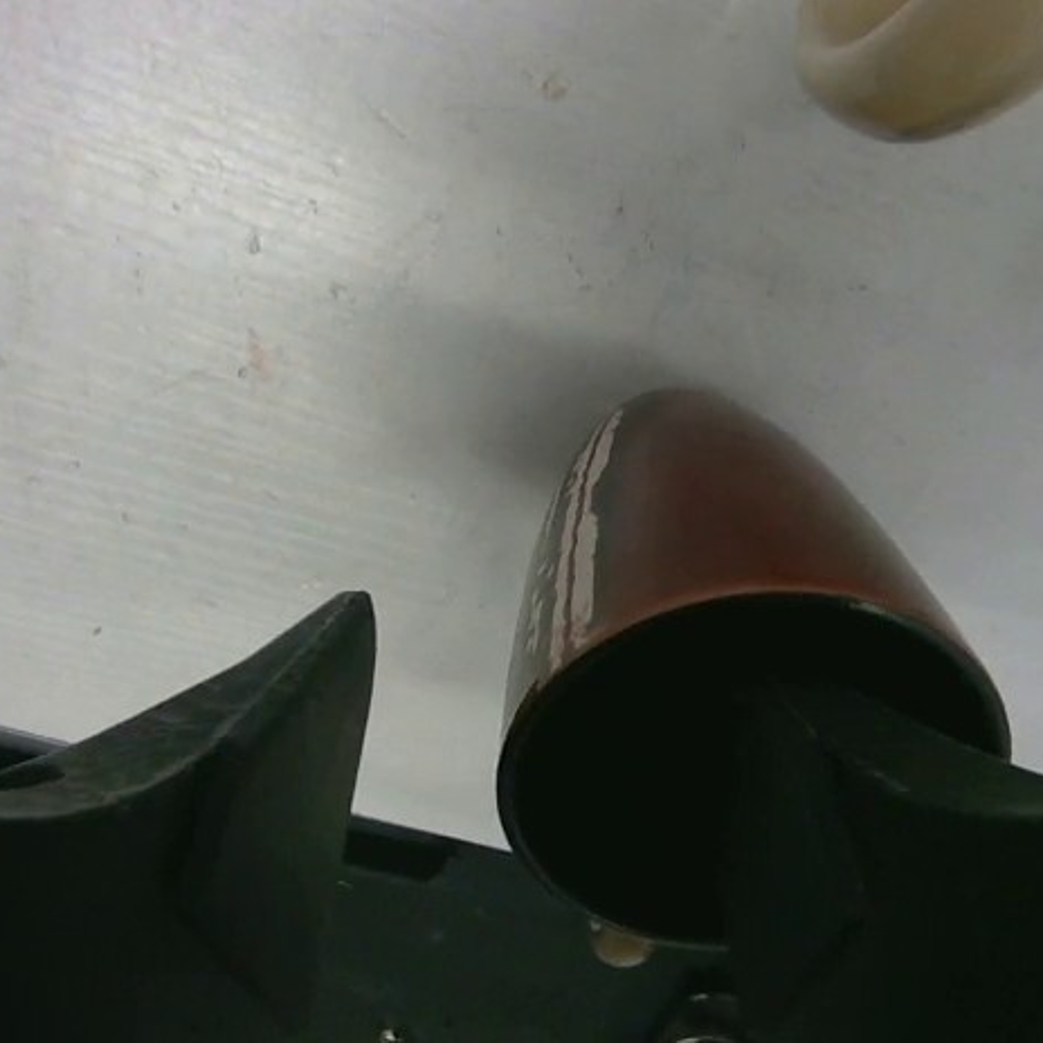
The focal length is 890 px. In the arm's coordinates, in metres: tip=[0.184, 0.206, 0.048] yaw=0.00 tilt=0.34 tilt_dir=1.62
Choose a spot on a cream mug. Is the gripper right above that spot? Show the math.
Cream mug: at (913, 52)
Spot straight below the gripper: (536, 610)
Error right in the picture ≈ 0.038 m
Error up in the picture ≈ 0.086 m
Picture right, in the arm's axes = (cos(yaw), sin(yaw)) = (cos(0.00), sin(0.00)) = (1.000, 0.000)
Picture up, in the arm's axes = (-sin(yaw), cos(yaw)) = (0.000, 1.000)
Move = error right × picture right + error up × picture up = 0.038 × (1.000, 0.000) + 0.086 × (0.000, 1.000) = (0.038, 0.086) m
Goal = tip + move = (0.184, 0.206) + (0.038, 0.086) = (0.222, 0.292) m
Length of the move = √(0.038² + 0.086²) = 0.094 m
Lined up (within 0.02 m)? 0.094 ≥ 0.02, so no
